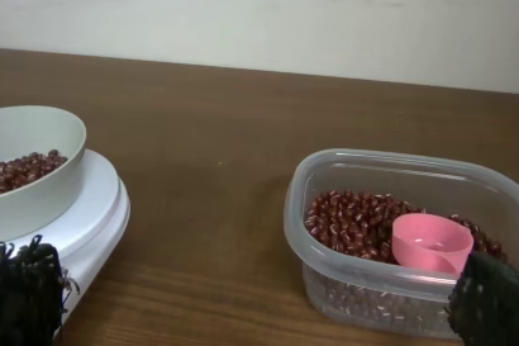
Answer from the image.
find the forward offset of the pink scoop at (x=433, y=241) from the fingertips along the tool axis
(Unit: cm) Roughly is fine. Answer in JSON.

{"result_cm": 13}

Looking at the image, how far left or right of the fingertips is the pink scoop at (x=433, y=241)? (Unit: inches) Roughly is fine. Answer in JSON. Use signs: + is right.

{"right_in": 4}

